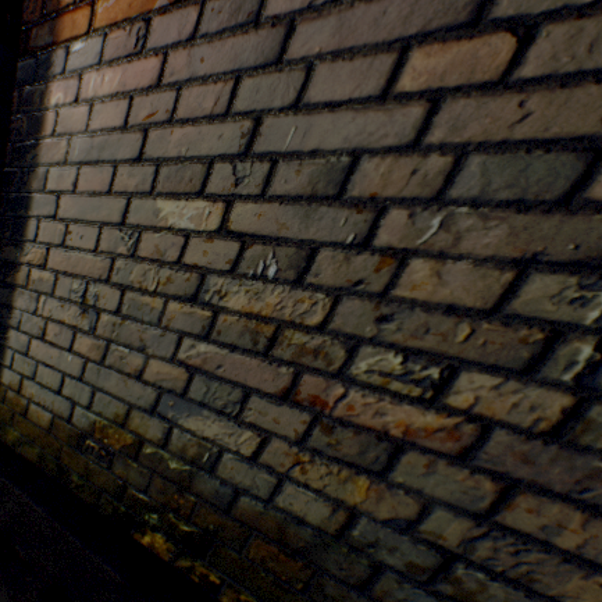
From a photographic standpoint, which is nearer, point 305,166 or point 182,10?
point 305,166

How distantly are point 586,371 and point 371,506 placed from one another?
1.49ft

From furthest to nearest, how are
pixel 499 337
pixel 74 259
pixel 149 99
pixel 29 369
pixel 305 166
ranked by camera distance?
pixel 29 369, pixel 74 259, pixel 149 99, pixel 305 166, pixel 499 337

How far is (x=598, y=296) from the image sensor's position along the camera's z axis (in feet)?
1.96

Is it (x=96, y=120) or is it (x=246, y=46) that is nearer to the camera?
(x=246, y=46)

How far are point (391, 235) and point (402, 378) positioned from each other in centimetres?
25

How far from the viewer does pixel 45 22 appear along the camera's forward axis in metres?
1.17

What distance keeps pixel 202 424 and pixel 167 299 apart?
0.31 meters

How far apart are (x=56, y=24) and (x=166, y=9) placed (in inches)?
18.4

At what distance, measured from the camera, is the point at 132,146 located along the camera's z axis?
107 cm

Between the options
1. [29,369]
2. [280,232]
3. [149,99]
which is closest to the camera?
[280,232]

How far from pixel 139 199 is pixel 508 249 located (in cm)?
86

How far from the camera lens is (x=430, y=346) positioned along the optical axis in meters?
0.75

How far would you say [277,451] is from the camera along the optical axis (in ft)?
3.23

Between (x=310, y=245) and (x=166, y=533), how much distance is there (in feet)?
3.06

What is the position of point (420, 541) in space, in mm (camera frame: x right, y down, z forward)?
(205, 409, 831)

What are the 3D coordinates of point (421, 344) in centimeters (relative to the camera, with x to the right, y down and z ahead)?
(20, 7, 75)

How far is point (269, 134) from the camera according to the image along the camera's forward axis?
0.83 metres

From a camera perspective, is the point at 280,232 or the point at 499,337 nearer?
the point at 499,337

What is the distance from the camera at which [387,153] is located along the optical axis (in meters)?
0.71

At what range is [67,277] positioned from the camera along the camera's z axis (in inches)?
53.4

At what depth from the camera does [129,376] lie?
4.11ft

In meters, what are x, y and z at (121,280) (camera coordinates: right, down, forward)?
(-0.49, -0.06, 1.20)
